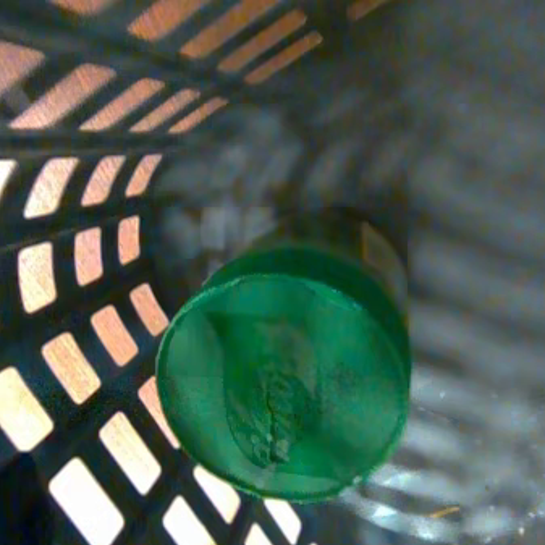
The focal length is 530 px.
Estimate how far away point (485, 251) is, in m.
0.20
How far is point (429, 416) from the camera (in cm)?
22.0
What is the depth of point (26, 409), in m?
0.14
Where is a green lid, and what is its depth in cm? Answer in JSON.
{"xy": [283, 361], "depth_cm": 13.0}
